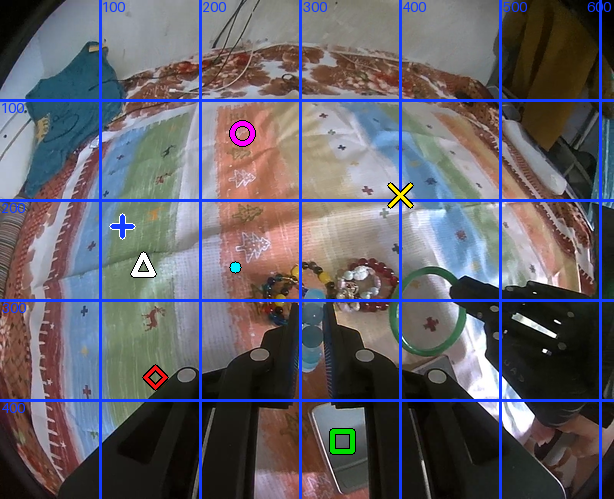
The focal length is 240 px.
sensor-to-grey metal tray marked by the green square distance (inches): 7.2
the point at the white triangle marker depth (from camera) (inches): 9.7
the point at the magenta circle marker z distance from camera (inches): 15.9
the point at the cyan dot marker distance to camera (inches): 10.8
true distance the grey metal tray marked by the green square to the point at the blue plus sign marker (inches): 16.1
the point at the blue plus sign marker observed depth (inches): 10.9
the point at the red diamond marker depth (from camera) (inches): 7.5
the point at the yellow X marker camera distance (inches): 14.5
